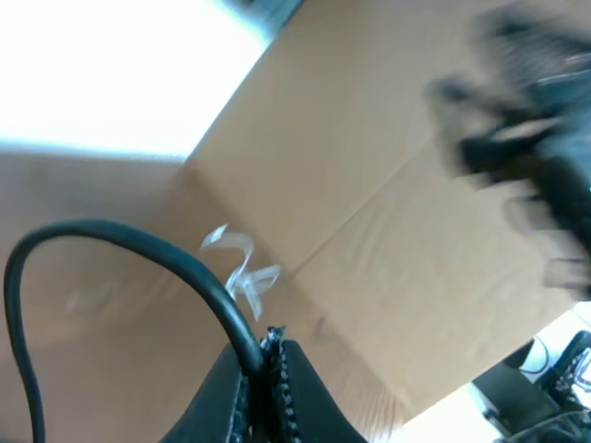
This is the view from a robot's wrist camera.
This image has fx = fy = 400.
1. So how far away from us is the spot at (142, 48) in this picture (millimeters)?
671
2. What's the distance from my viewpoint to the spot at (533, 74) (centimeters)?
26.1
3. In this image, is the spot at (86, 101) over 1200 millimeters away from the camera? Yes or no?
no
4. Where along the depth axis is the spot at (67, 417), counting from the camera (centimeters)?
39.2
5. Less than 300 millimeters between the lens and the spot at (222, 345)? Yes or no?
no
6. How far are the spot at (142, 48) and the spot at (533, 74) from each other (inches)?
24.4
